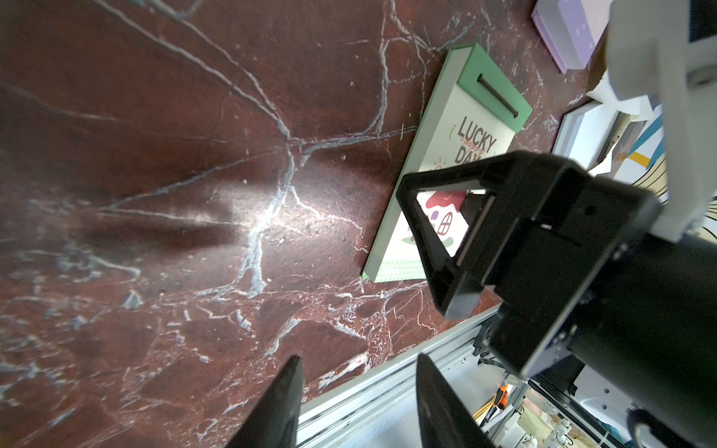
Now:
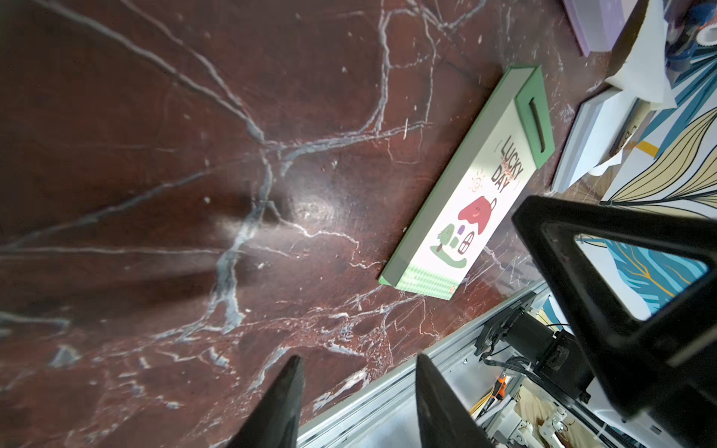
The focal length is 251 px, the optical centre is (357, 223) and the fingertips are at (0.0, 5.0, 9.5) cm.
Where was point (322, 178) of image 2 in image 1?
[333, 170]
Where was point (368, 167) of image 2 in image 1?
[370, 163]
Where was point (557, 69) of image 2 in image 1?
[537, 84]
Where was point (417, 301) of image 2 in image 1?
[414, 290]
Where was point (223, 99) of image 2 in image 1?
[262, 104]
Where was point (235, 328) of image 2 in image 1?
[258, 295]
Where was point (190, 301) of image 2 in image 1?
[225, 265]
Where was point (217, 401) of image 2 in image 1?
[239, 362]
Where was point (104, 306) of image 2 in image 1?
[164, 262]
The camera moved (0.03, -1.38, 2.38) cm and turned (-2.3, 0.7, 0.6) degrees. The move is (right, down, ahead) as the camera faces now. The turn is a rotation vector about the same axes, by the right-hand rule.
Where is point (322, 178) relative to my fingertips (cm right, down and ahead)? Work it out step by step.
In image 1: (333, 170)
Lens distortion: small
With the camera's turn undone = (333, 170) rotated by (2.3, -0.7, -0.6) degrees = (329, 160)
Disparity in y = 160 − 178 = -18 px
Pixels from centre = 160 − 223 = -63 px
Depth = (focal length × move down − pixels from centre × move ahead) / disparity = (251 × (-1.38) − (-63) × 2.38) / (-18) = (-346.38 − (-149.94)) / (-18) = -196.44 / (-18) = 10.9 cm
Right of the camera ≈ -1.5 cm
Down from the camera ≈ -1.8 cm
From the fingertips = (right, down, depth) − fingertips = (-1.5, -1.8, 10.9) − (0.0, 5.0, 9.5) = (-1.5, -6.8, 1.4) cm
If I closed now, would that point be between the fingertips? no
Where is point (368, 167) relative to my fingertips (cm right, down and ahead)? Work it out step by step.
In image 1: (370, 163)
Lens distortion: small
With the camera's turn undone = (370, 163) rotated by (2.3, -0.7, -0.6) degrees = (366, 152)
Disparity in y = 152 − 167 = -15 px
Pixels from centre = 152 − 223 = -71 px
Depth = (focal length × move down − pixels from centre × move ahead) / disparity = (251 × (-1.38) − (-71) × 2.38) / (-15) = (-346.38 − (-168.98)) / (-15) = -177.4 / (-15) = 11.8 cm
Right of the camera ≈ 0.5 cm
Down from the camera ≈ -2.4 cm
From the fingertips = (right, down, depth) − fingertips = (0.5, -2.4, 11.8) − (0.0, 5.0, 9.5) = (0.5, -7.4, 2.3) cm
If I closed now, would that point be between the fingertips? no
